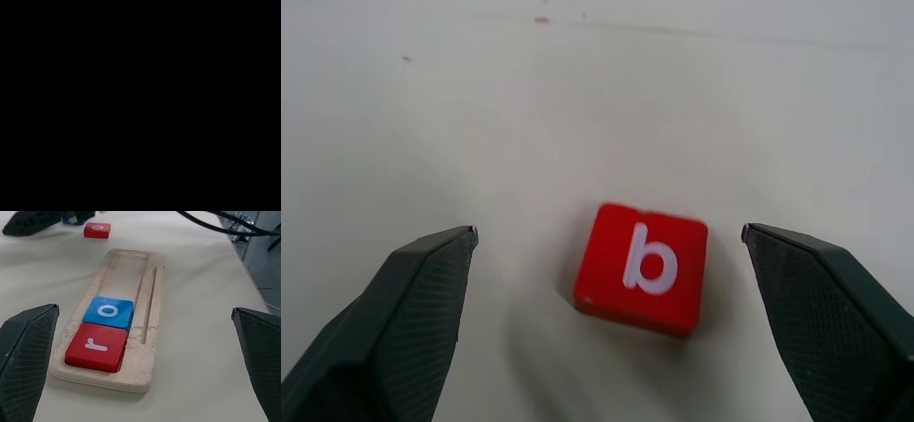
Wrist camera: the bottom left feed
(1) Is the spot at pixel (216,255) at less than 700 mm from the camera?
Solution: Yep
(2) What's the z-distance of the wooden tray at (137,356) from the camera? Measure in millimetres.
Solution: 158 mm
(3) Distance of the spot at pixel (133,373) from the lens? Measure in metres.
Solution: 0.149 m
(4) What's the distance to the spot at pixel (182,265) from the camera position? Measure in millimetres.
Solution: 277 mm
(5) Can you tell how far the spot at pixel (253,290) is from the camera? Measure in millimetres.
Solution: 246 mm
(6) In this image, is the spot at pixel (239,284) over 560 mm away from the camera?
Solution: Nope
